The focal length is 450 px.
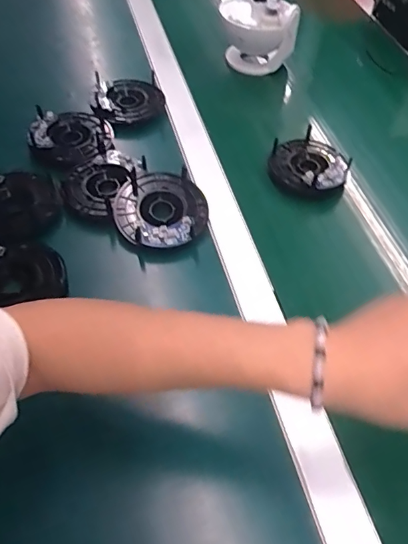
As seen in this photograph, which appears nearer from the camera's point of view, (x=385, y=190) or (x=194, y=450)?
(x=194, y=450)

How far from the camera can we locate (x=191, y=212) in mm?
513

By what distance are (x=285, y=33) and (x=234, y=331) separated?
0.581 metres

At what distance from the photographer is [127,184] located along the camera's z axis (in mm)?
523

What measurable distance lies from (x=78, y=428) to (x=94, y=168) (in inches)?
11.72

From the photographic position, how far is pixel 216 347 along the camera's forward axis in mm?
265

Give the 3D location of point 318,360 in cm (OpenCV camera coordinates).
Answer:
(6.1, 4.7, 23.9)

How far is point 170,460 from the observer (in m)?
0.475

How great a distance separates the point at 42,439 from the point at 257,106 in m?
0.640

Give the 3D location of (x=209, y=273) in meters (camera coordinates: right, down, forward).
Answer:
(0.007, 0.003, 0.522)

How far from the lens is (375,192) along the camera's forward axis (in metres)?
0.971

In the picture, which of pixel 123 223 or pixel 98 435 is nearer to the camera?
pixel 98 435

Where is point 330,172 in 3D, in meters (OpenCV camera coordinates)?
(0.156, -0.123, 0.553)

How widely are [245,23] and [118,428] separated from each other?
60.5cm

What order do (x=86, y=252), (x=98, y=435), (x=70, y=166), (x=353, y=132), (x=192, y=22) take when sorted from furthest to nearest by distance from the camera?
(x=192, y=22) > (x=353, y=132) > (x=70, y=166) > (x=86, y=252) > (x=98, y=435)

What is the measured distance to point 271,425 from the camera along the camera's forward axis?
492 millimetres

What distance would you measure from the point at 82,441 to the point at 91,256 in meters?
0.193

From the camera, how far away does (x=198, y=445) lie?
484 mm

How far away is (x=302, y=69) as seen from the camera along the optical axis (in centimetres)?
117.4

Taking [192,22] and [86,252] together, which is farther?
[192,22]

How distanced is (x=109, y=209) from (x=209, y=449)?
286 mm

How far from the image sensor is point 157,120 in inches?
24.91

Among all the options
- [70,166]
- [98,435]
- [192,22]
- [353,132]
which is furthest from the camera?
[192,22]
